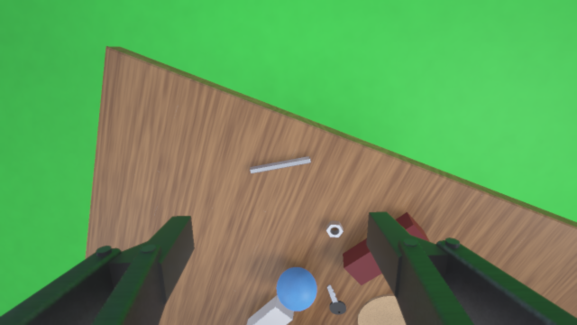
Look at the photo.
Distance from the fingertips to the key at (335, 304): 15 inches.
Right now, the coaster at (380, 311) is 15 inches from the gripper tips.
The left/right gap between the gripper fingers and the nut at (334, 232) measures 3 inches right.
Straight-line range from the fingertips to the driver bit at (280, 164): 9 inches.
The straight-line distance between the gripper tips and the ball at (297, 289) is 11 inches.
